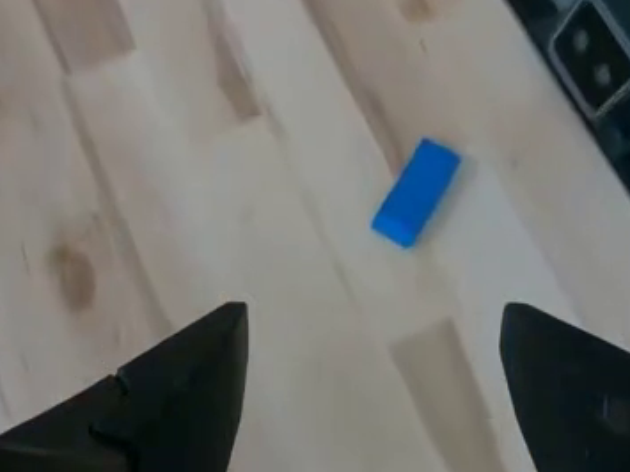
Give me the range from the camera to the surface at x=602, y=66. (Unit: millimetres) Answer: ~239 mm
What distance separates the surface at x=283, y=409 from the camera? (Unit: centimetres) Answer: ~24.9 cm
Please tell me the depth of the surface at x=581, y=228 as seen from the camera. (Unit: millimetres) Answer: ~258 mm
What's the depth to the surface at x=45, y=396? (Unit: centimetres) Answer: ~25.8 cm
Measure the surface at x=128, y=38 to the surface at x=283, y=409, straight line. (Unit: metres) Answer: ~0.203 m
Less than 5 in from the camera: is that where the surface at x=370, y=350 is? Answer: nope
